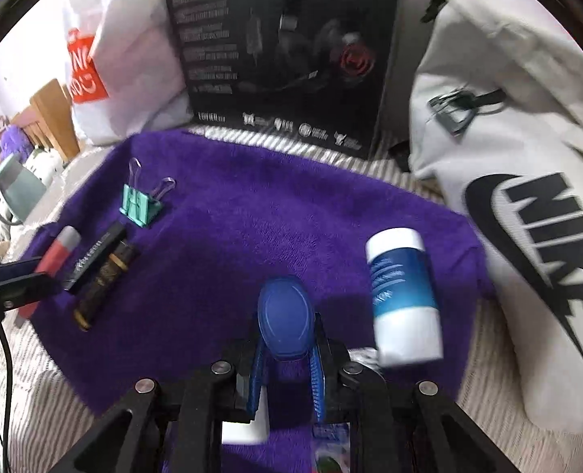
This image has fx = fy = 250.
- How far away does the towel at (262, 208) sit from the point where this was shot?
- 0.19 metres, roughly.
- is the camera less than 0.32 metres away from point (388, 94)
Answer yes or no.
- yes
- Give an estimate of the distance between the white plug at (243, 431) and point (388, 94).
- roughly 0.26 metres
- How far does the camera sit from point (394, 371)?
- I'd estimate 0.11 metres.
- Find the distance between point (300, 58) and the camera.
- Point (300, 58) sits about 0.17 metres away.
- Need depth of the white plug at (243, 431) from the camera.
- Maybe 0.09 metres.
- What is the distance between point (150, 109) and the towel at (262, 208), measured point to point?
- ~0.20 metres
